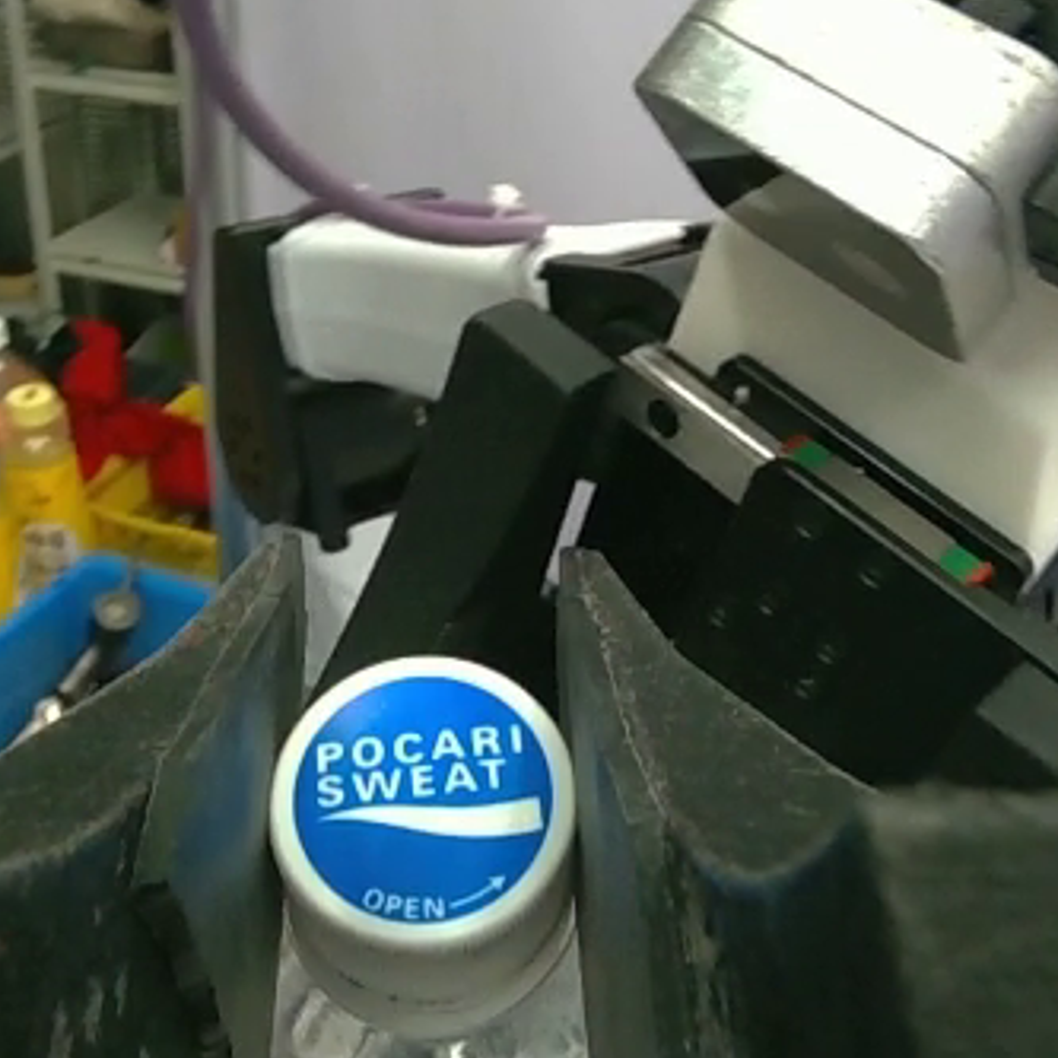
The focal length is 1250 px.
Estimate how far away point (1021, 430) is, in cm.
15.1
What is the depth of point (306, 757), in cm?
11.8
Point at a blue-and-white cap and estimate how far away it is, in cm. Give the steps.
Location: (424, 786)
Edges: (422, 659), (422, 1034)
Size in pixels = 1034 - 659 = 375 px
Physical size ≈ 3.5 cm
Depth = focal length * physical size / size in pixels = 1250 * 3.5 / 375 = 11.7 cm
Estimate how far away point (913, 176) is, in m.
0.12
